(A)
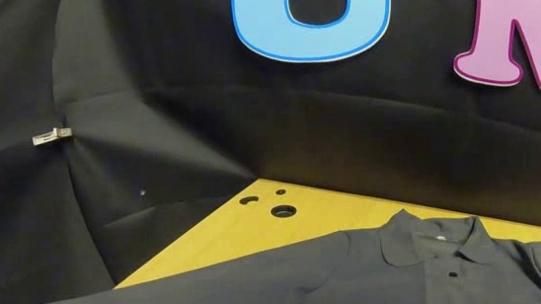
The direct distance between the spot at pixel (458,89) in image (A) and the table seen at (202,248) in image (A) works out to 51.2 cm.
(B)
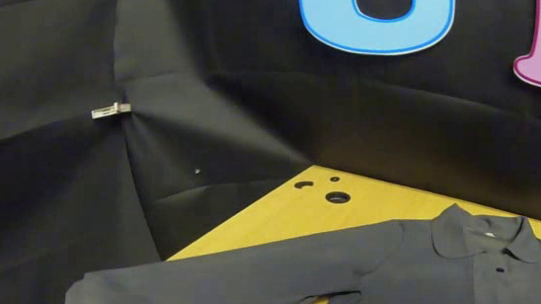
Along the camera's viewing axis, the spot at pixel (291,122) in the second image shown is 73.8 cm out.
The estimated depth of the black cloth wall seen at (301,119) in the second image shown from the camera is 71.9 cm.
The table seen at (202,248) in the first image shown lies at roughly 48.9 cm from the camera.
